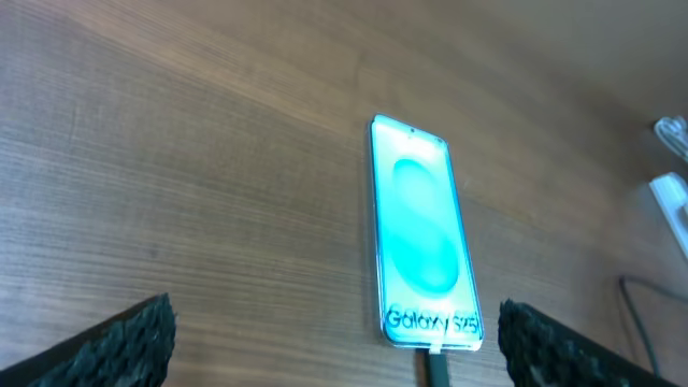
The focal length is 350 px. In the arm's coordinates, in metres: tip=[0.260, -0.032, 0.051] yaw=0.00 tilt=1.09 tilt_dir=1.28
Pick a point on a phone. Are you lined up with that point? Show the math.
Phone: pixel (431, 317)
Spot straight below the gripper: (262, 349)
Offset right in the picture ~ 0.092 m
Offset up in the picture ~ 0.022 m
Picture right, in the arm's axes = (cos(yaw), sin(yaw)) = (cos(0.00), sin(0.00)) = (1.000, 0.000)
Picture up, in the arm's axes = (-sin(yaw), cos(yaw)) = (0.000, 1.000)
Move = offset right * picture right + offset up * picture up = 0.092 * (1.000, 0.000) + 0.022 * (0.000, 1.000) = (0.092, 0.022) m
Target = tip + move = (0.260, -0.032) + (0.092, 0.022) = (0.352, -0.010) m
Length of the move = sqrt(0.092**2 + 0.022**2) = 0.095 m
Lined up (within 0.02 m)? 0.095 >= 0.02, so no
